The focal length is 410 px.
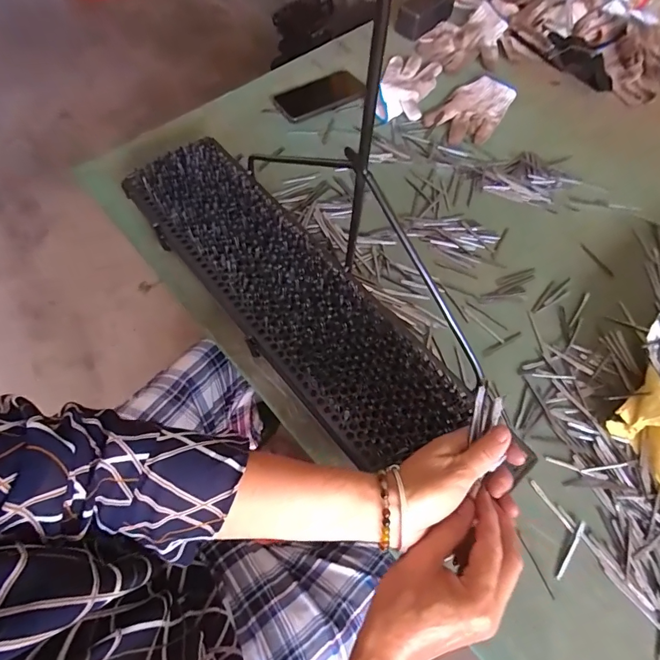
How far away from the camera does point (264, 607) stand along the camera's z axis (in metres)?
0.448

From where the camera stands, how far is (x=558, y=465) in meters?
0.483

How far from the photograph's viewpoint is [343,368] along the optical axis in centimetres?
44.5

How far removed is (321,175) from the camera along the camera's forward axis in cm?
68.3

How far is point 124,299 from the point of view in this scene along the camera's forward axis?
1.234m

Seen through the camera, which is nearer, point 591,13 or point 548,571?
point 548,571

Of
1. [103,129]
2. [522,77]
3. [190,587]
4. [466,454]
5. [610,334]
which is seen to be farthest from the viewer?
[103,129]

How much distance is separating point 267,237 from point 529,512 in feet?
1.444

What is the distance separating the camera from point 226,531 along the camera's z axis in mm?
301

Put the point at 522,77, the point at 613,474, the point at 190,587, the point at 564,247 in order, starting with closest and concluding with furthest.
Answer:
the point at 190,587 → the point at 613,474 → the point at 564,247 → the point at 522,77

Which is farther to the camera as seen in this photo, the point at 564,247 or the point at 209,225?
the point at 564,247

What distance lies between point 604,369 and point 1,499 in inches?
24.45

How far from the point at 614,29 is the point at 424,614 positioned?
107.6cm

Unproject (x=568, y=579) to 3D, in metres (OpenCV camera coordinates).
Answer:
(0.251, 0.263, 0.435)

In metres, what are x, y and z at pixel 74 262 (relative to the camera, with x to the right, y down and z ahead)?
(-0.809, -0.214, 1.307)

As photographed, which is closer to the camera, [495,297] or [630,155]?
[495,297]

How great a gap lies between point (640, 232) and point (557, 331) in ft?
0.802

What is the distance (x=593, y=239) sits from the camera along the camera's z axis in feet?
2.083

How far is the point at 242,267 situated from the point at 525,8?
0.859 m

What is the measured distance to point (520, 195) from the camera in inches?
26.15

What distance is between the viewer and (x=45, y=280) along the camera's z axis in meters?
1.300

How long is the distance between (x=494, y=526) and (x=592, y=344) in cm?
36.3

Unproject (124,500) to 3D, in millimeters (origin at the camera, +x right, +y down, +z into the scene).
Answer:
(-142, 117, 284)
